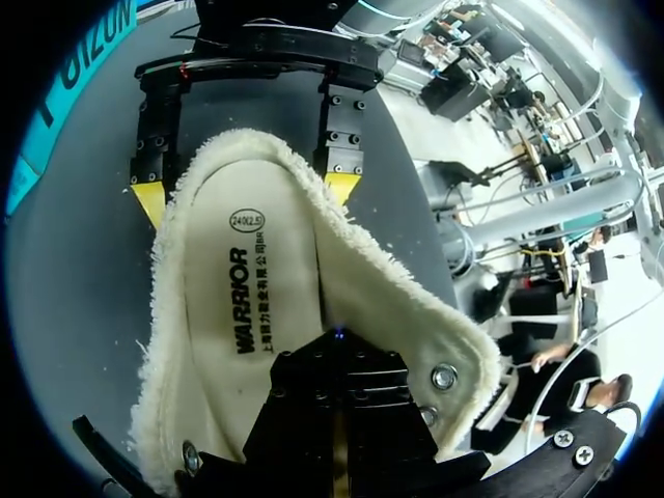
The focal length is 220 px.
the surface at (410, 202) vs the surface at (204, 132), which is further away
The surface at (410, 202)
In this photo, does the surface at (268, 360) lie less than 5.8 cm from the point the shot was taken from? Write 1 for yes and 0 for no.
0
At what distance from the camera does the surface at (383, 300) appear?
8.9 cm
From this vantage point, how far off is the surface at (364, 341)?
9.3 cm
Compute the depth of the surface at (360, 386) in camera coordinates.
6.5 cm
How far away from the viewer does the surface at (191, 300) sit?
8.4 cm
